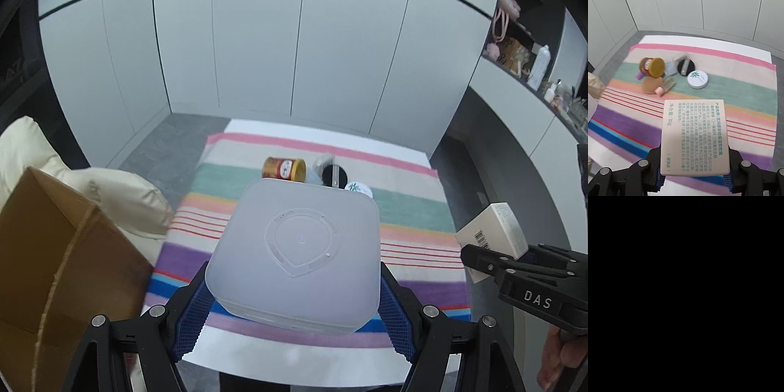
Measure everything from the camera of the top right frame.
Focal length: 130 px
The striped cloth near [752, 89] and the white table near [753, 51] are 170 mm apart.
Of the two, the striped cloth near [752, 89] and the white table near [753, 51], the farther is the white table.
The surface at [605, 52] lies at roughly 1169 mm from the camera.
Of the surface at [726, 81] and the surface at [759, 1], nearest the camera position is the surface at [726, 81].
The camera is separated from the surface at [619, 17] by 1131 mm.
